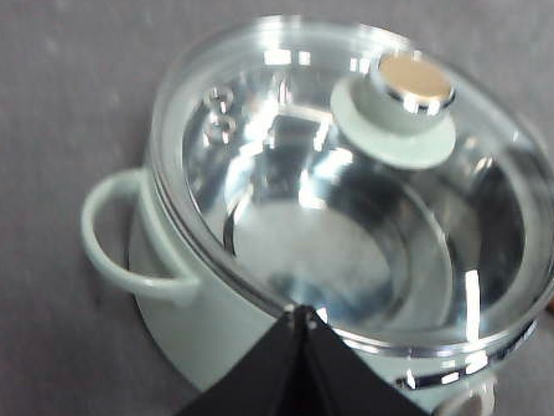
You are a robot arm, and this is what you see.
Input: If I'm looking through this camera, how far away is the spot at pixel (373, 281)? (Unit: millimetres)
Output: 411 mm
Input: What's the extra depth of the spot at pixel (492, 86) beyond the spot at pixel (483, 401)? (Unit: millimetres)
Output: 357 mm
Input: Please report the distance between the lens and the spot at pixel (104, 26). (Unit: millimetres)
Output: 542 mm
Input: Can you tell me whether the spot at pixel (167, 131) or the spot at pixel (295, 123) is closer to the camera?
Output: The spot at pixel (167, 131)
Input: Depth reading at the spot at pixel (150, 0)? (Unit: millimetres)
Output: 581 mm
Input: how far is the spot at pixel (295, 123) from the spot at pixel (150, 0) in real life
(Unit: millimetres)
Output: 286 mm
